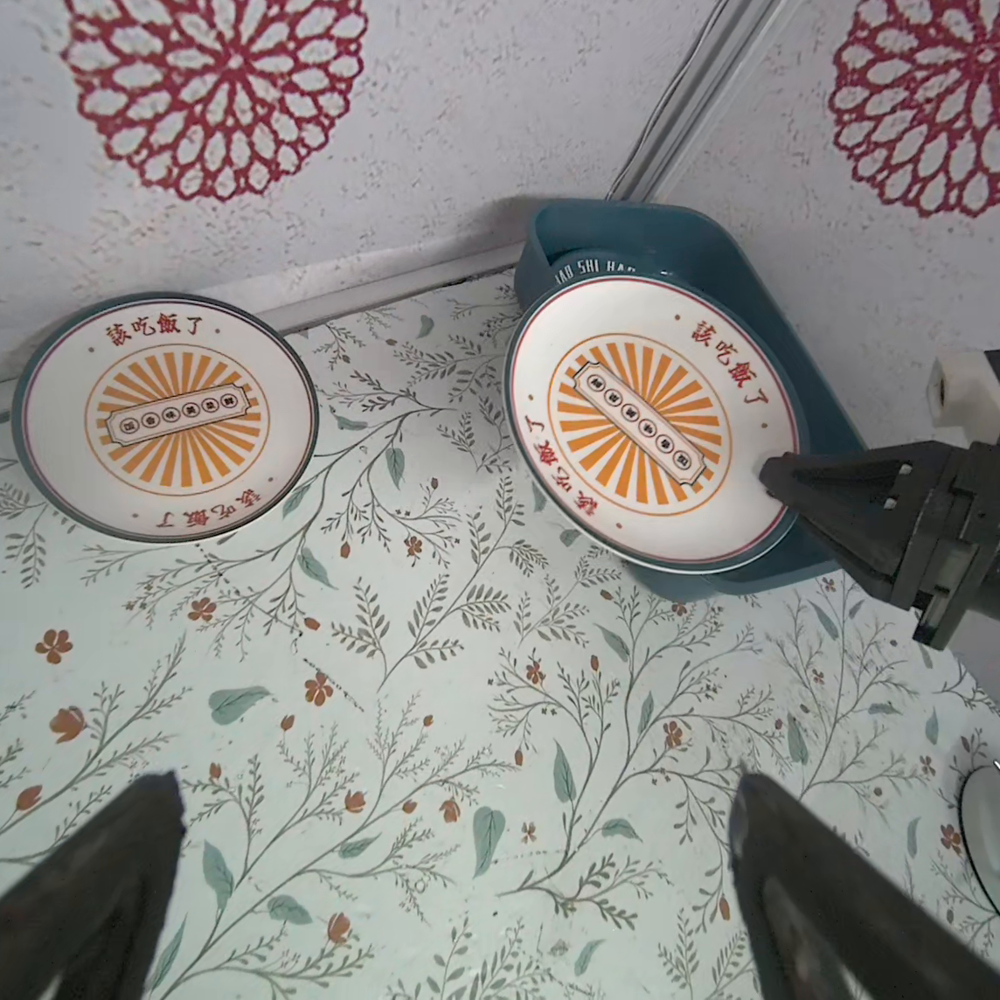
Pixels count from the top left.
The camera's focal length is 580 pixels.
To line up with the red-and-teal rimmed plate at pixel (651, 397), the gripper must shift right.
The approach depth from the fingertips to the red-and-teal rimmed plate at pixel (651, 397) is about 263 millimetres.
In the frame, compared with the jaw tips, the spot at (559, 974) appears lower.
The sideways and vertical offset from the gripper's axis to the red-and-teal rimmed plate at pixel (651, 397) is 121 millimetres right and 30 millimetres down.
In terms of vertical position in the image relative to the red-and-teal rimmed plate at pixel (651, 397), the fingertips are further down.
